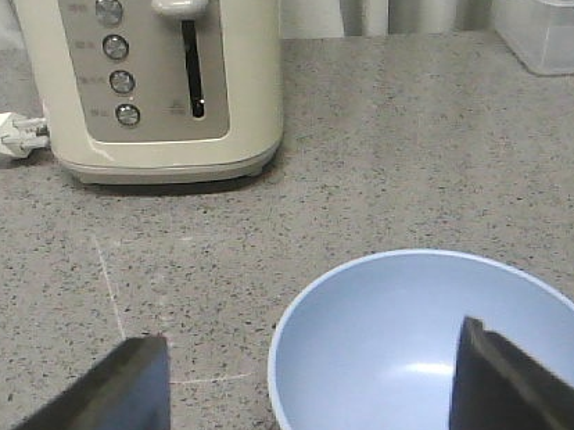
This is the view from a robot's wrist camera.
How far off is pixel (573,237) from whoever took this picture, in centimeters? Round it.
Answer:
40 centimeters.
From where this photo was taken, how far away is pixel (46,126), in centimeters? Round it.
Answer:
47 centimeters.
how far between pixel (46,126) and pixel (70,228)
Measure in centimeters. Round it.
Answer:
9 centimeters.
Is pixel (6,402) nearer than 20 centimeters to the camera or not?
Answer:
No.
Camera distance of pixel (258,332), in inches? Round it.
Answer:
14 inches.
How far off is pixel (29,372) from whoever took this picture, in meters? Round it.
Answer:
0.33 meters.
